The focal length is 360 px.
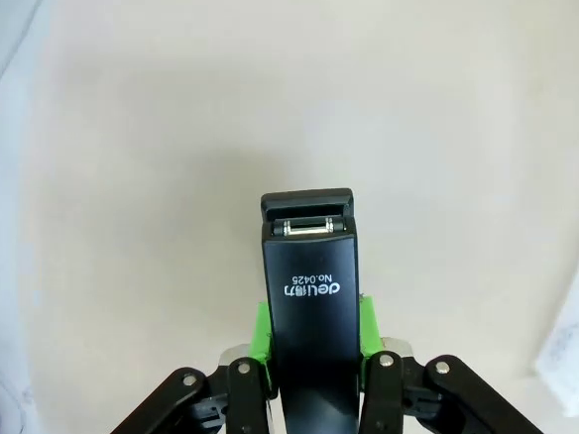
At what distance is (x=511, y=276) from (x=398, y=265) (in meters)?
0.103

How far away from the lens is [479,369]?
0.262 m

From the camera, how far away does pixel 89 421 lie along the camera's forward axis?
237 mm

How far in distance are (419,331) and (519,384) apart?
6.33 inches

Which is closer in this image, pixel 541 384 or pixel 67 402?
pixel 67 402

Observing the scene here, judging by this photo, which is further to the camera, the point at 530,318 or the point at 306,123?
the point at 530,318

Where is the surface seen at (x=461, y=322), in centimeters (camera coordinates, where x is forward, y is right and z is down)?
(24.5, 13.1, 8.0)

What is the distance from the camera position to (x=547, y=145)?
20.9 cm

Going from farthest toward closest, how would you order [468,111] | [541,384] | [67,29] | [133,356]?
[541,384], [133,356], [468,111], [67,29]

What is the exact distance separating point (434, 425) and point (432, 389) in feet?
0.051

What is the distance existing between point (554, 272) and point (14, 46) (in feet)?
1.438

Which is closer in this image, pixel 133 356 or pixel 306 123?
pixel 306 123

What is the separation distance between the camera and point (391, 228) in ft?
0.707

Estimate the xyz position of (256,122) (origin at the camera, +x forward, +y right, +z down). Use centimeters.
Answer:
(18.9, -1.8, -5.1)

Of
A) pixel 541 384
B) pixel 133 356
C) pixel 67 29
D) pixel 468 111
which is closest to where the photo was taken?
pixel 67 29

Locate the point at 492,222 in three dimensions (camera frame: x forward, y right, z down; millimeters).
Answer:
(223, 140, 4)

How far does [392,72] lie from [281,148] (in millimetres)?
76

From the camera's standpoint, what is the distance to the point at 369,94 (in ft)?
0.620

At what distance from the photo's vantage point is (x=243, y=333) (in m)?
0.227

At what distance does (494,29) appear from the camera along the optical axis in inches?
7.10

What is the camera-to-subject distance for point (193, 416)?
0.091 metres

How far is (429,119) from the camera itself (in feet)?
0.645

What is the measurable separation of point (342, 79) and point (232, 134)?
6.7cm
